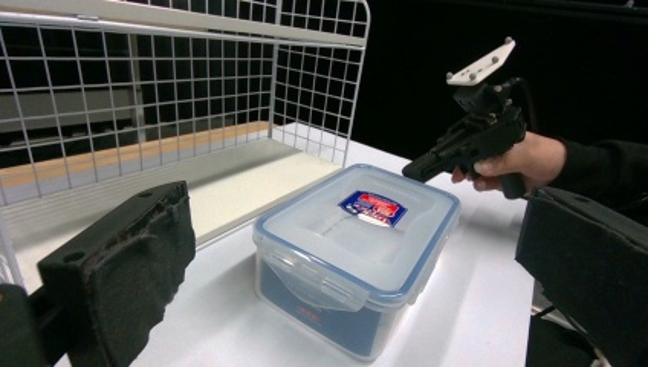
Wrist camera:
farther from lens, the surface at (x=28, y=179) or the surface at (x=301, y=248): the surface at (x=28, y=179)
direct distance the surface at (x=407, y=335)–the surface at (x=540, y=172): 25.5 cm
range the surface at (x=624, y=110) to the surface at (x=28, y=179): 129.1 cm
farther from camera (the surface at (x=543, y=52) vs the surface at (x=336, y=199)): the surface at (x=543, y=52)
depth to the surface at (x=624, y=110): 90.7 cm
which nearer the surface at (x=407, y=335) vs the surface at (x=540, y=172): the surface at (x=407, y=335)
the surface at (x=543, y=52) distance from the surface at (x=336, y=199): 100.5 cm
